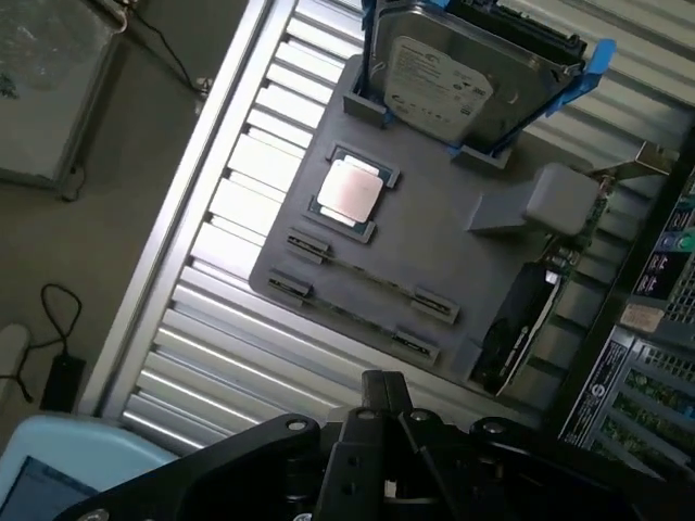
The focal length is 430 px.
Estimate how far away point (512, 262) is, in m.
0.343
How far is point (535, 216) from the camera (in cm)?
20.7
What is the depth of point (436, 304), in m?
0.328
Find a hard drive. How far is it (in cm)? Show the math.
Position in the image: (467, 71)
Endpoints: (368, 31), (549, 105)
Apparent span = √((549 - 368)² + (105 - 31)²) = 196 px
Real span ≈ 10.5 cm
Distance from the camera = focal length · real span / apparent span = 430 · 10.5 / 196 = 23.0 cm
